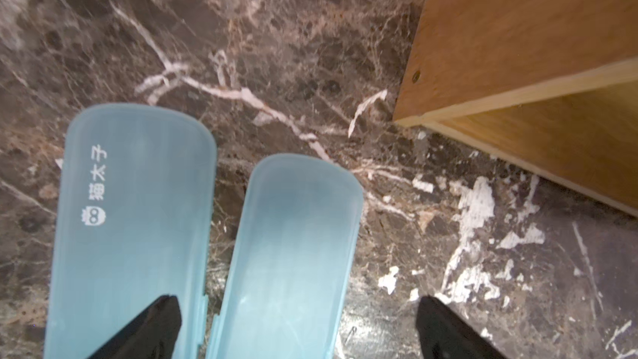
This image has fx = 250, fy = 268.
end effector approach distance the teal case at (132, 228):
4.5 centimeters.
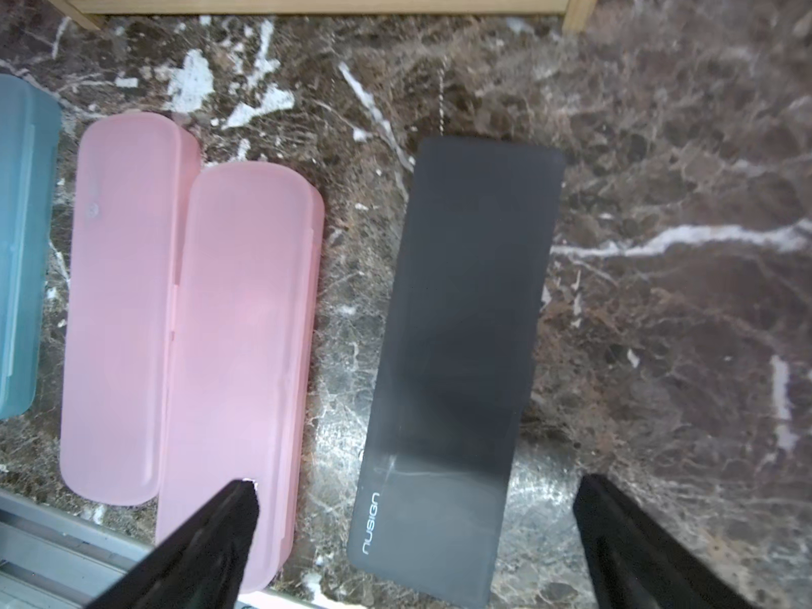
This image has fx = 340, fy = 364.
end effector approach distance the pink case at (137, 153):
15.5 centimeters.
